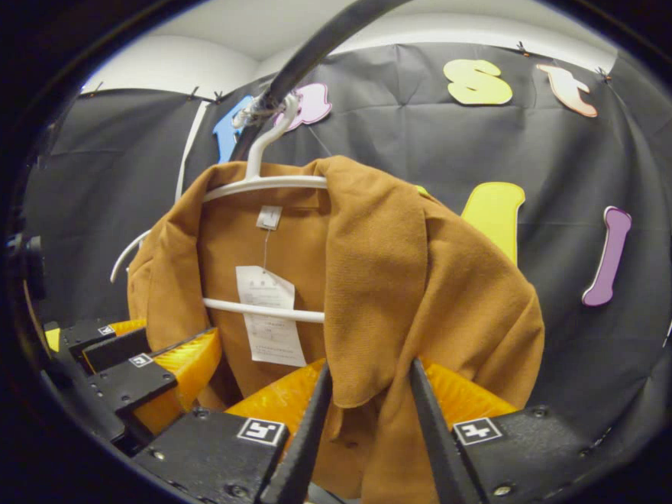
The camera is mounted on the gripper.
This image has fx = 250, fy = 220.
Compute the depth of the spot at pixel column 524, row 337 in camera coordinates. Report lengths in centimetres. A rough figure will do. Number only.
10
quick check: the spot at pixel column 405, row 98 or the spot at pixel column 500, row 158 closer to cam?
spot at pixel column 500, row 158
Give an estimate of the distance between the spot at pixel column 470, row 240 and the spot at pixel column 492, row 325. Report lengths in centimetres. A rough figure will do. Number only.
5
